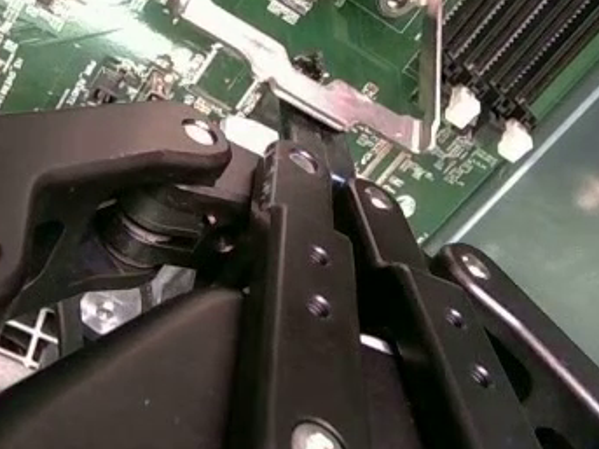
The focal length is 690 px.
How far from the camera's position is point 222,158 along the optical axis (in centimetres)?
11.4

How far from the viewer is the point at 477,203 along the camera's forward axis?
22.8 centimetres

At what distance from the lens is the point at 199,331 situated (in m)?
0.08

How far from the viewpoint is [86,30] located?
184 millimetres

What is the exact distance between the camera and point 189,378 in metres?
0.07

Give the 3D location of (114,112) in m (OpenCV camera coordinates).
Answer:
(-0.029, -0.018, 0.107)

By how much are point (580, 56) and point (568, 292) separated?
0.07 metres

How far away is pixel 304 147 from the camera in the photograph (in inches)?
5.27

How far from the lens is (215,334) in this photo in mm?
83

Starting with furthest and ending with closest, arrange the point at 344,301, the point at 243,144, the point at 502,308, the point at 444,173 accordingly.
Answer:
the point at 444,173
the point at 243,144
the point at 502,308
the point at 344,301

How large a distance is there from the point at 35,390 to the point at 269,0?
5.65 inches

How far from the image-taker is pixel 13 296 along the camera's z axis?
70 mm

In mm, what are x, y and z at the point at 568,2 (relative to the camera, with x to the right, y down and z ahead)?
(74, -61, 191)

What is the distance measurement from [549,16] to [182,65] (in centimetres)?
10.4

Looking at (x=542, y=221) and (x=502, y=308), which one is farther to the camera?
(x=542, y=221)

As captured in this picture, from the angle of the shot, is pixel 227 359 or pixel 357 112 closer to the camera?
pixel 227 359

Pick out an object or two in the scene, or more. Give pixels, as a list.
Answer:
- thin wire lever (439, 55)

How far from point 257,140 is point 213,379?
2.96 inches
